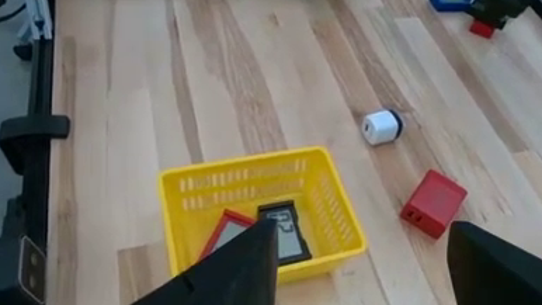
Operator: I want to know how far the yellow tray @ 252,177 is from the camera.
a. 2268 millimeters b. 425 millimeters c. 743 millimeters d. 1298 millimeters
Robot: b. 425 millimeters
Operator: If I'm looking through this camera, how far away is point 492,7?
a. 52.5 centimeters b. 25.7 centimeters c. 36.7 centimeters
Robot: a. 52.5 centimeters
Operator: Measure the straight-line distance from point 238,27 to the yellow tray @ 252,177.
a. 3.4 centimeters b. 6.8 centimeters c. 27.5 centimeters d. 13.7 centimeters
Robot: c. 27.5 centimeters
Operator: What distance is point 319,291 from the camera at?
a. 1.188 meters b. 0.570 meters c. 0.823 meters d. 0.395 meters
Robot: d. 0.395 meters
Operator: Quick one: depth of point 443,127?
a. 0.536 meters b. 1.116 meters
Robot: a. 0.536 meters
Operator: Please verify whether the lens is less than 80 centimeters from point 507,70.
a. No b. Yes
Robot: b. Yes
